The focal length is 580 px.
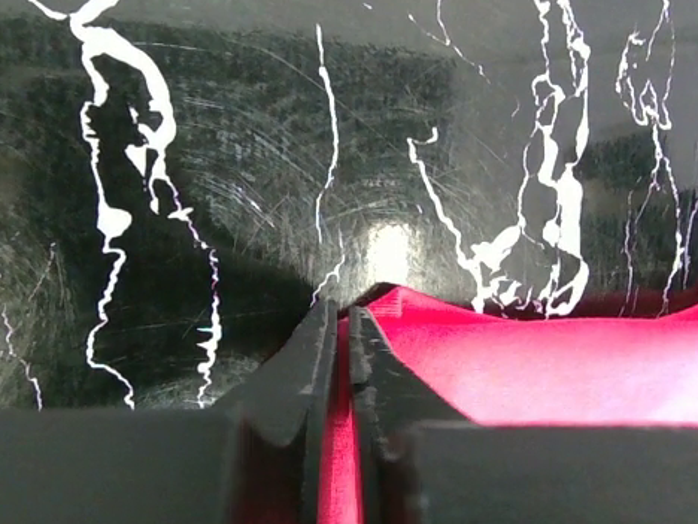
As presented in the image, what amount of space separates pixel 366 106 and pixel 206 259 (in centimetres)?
5.7

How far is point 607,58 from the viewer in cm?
18.8

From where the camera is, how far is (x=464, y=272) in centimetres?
17.9

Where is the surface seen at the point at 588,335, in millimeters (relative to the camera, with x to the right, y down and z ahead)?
(77, 24, 188)

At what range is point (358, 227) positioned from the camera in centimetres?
15.9

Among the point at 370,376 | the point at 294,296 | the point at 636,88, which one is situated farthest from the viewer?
the point at 636,88

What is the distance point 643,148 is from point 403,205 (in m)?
0.101

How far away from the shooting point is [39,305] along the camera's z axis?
0.127 m

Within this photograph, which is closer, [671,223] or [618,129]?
[618,129]

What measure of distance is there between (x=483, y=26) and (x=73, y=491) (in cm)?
16.3

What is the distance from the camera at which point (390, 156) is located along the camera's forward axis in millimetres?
159

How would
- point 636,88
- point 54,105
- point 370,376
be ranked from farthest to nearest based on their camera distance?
point 636,88
point 54,105
point 370,376

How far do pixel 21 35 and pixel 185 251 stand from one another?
0.056 m

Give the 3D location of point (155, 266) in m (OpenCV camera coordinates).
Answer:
(-0.045, 0.001, 0.136)

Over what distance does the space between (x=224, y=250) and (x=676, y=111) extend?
17.1cm

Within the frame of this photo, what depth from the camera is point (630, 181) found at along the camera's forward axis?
0.671 ft

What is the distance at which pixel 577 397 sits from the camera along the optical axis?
0.178 m

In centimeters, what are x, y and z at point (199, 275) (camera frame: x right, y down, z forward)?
(-3.6, 0.3, 14.2)

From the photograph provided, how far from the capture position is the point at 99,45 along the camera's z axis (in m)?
0.122

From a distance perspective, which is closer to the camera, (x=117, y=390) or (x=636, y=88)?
(x=117, y=390)

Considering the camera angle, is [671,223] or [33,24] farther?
[671,223]

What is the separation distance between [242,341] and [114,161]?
0.177 ft

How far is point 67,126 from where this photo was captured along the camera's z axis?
0.122 metres
